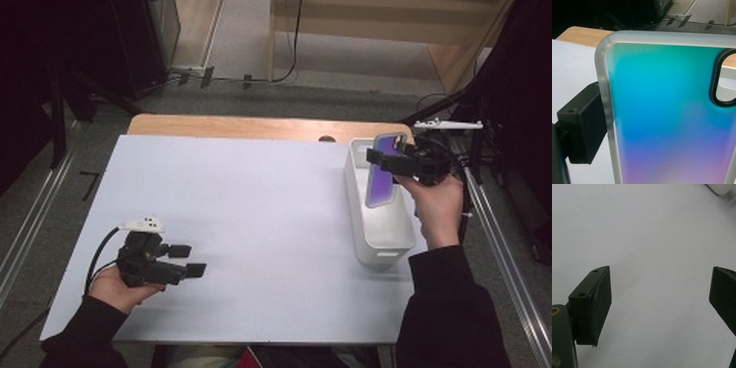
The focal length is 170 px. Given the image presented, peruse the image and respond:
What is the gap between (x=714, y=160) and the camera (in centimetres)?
9.4

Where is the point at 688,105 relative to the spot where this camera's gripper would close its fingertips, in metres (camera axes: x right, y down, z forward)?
(0.000, 0.000, -0.028)

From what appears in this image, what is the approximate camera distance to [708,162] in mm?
95

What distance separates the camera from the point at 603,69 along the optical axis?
0.080m

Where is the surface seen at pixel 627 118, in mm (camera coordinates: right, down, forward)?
(-8, 14, 90)

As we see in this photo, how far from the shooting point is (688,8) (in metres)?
1.717

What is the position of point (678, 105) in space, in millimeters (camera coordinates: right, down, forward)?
(17, 7, 83)

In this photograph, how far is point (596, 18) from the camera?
4.988ft

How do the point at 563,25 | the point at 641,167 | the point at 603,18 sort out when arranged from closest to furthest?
1. the point at 641,167
2. the point at 563,25
3. the point at 603,18

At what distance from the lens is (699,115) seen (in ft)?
0.274

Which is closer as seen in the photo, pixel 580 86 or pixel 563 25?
pixel 580 86

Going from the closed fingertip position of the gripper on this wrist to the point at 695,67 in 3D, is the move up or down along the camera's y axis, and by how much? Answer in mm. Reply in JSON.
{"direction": "up", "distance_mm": 17}

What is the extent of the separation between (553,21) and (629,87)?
1480 millimetres

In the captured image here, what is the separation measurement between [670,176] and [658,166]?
0.012m

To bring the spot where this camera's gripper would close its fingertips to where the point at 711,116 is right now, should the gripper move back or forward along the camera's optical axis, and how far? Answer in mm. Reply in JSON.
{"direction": "back", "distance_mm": 28}

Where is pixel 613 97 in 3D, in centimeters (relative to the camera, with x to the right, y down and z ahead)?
(-1.5, 0.3, 8.6)

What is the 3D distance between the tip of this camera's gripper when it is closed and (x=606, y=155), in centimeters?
22.8

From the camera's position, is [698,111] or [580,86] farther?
[580,86]

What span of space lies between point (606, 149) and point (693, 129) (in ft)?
0.806

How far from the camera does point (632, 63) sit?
77 millimetres

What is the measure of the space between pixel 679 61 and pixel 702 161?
63 millimetres

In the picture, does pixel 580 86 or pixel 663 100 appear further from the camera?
pixel 580 86

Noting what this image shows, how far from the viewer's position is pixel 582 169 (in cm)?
29.3

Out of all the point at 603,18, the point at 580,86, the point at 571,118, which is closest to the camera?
the point at 571,118

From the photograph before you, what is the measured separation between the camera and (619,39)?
0.073m

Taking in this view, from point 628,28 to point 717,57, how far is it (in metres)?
1.624

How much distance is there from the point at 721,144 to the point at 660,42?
6.5cm
